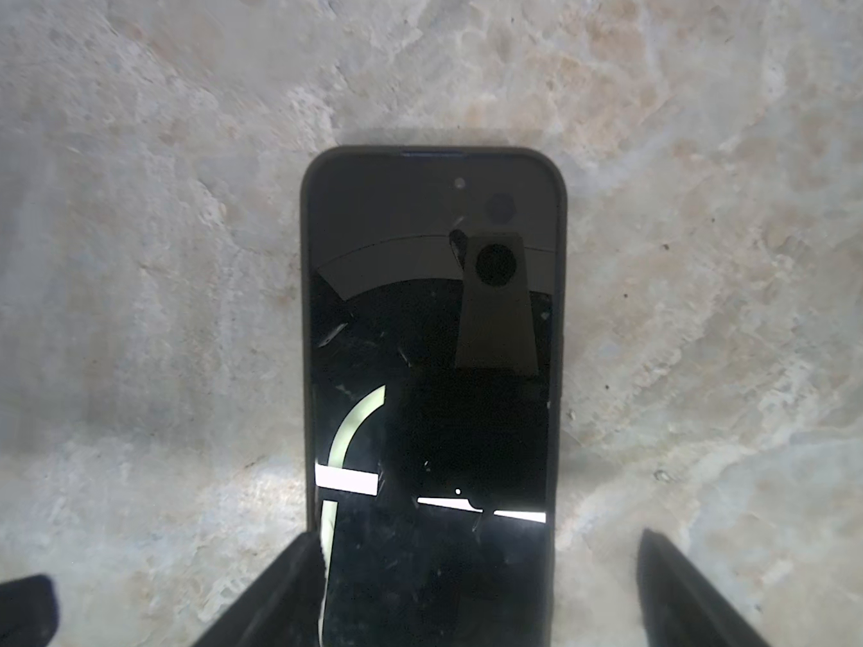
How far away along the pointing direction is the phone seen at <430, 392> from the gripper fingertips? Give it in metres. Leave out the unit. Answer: 0.045
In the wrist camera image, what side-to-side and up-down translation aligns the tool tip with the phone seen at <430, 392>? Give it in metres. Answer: left 0.014, up 0.008
